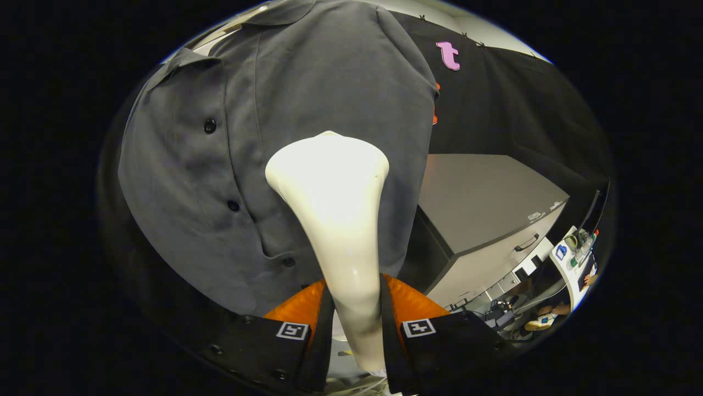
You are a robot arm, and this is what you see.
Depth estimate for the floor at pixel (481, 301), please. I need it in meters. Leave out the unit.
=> 0.759
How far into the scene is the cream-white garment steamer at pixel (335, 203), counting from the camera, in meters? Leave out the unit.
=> 0.117
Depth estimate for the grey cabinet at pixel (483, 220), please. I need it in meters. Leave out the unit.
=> 0.216
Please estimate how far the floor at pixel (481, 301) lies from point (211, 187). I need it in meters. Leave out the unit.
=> 1.339
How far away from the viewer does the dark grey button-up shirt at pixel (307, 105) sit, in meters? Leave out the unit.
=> 0.140
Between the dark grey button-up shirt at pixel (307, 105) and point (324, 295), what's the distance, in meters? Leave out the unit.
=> 0.183
